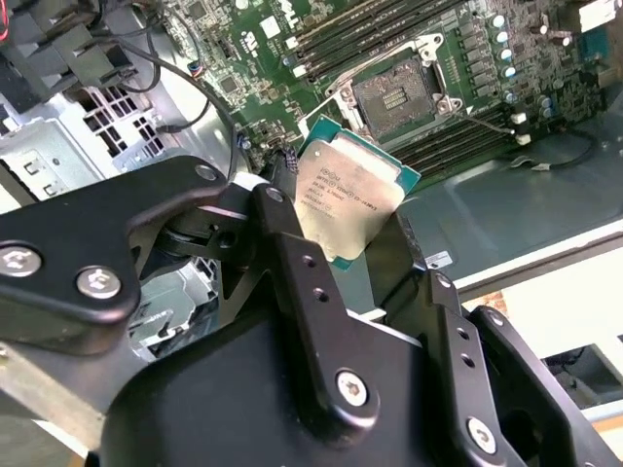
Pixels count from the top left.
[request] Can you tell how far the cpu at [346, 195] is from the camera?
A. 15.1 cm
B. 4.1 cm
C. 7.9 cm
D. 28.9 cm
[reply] A. 15.1 cm
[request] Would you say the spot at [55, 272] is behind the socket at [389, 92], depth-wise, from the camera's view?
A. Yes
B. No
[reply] B. No
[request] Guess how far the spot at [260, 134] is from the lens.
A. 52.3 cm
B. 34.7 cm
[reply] B. 34.7 cm
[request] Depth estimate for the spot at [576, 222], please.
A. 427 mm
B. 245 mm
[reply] B. 245 mm
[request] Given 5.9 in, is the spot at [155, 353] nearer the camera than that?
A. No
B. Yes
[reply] A. No
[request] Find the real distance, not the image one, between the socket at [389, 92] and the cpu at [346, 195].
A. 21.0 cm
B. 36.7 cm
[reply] A. 21.0 cm
